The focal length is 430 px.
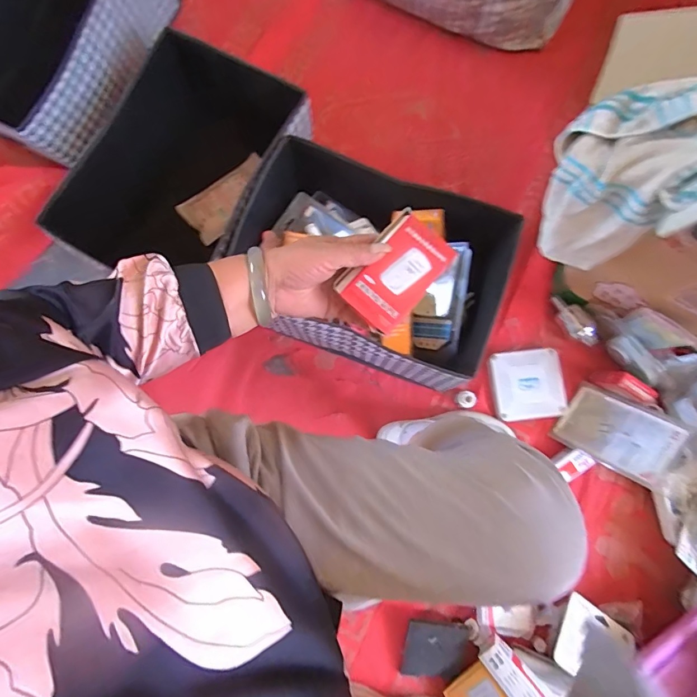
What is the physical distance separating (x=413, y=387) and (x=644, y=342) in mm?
414

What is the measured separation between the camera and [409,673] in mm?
714

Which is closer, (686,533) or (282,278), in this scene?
(282,278)

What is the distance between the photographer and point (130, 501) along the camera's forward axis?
0.639 feet

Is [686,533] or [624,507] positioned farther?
[624,507]

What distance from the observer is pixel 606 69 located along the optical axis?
0.627 m

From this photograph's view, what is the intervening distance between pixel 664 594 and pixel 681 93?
31.59 inches

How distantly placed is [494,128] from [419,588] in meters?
0.943

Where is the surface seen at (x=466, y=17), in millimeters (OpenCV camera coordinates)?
(243, -682, 877)

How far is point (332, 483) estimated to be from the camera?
34.8cm

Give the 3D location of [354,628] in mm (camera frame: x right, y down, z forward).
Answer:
(10, 487, 740)

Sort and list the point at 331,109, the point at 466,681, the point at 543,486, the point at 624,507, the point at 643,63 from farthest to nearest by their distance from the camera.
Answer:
the point at 331,109 → the point at 624,507 → the point at 466,681 → the point at 643,63 → the point at 543,486

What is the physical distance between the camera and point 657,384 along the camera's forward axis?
2.480ft

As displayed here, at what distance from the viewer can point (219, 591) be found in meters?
0.210

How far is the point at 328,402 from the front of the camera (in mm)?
781

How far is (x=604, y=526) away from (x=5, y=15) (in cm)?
153.2

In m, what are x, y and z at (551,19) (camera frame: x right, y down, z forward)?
(0.432, -0.700, 0.905)

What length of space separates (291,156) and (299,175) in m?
0.040

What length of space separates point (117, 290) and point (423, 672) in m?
0.756

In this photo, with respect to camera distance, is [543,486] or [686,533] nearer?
[543,486]

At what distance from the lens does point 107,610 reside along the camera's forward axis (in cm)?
16.8

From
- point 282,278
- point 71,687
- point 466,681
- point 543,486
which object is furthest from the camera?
point 466,681

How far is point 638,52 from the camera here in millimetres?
613
